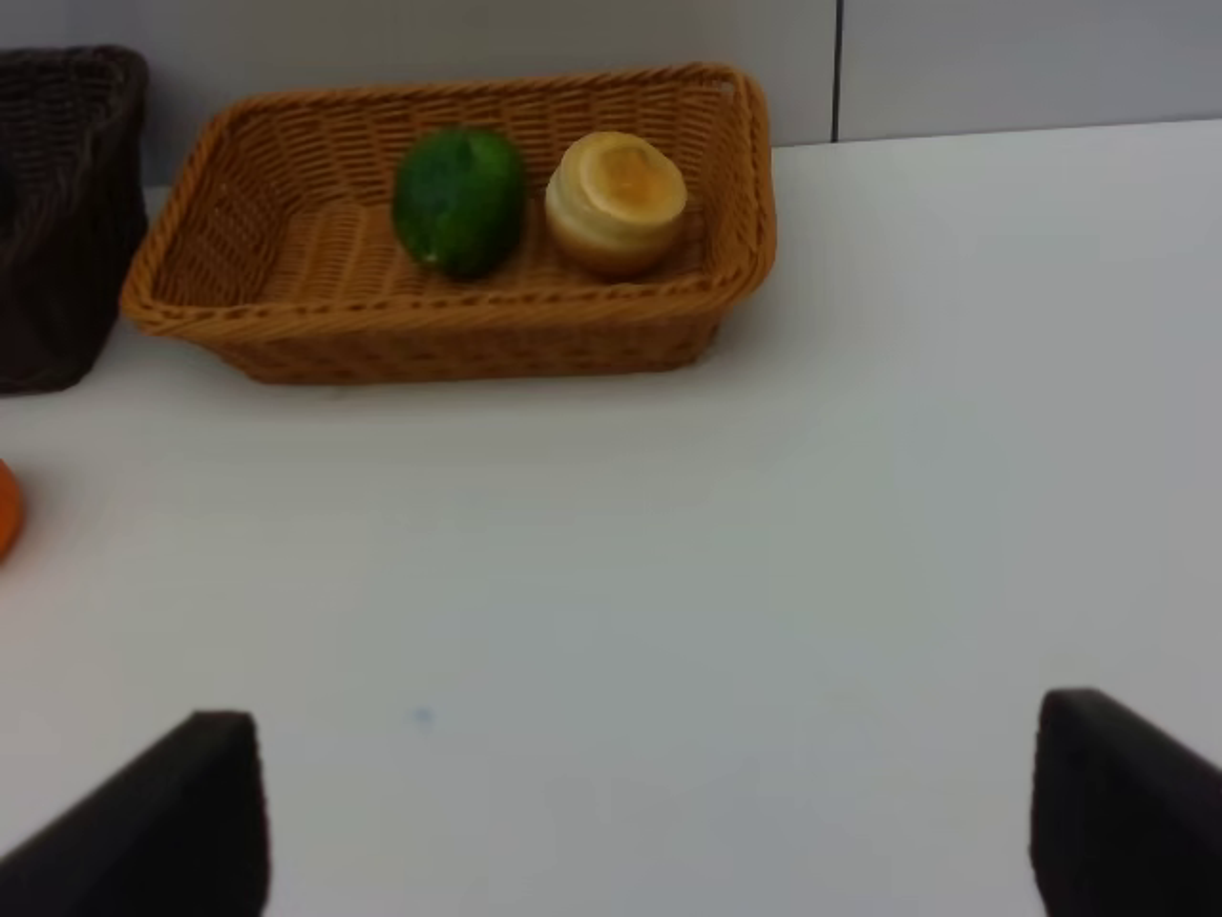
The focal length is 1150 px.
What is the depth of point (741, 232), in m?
0.52
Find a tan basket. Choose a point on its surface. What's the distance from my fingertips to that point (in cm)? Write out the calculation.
Where the fingertips would meet: at (654, 762), depth ≈ 12.0 cm
Tan basket: at (273, 266), depth ≈ 61.6 cm
Ahead = object depth - fingertip depth = 61.6 - 12.0 = 49.6 cm
Right of the fingertips ≈ -18.3 cm
Down from the fingertips ≈ -13.7 cm
Total distance = sqrt(ahead^2 + right^2 + down^2) = sqrt(49.6^2 + (-18.3)^2 + (-13.7)^2) = 54.6 cm
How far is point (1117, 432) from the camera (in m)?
0.48
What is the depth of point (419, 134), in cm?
62.7
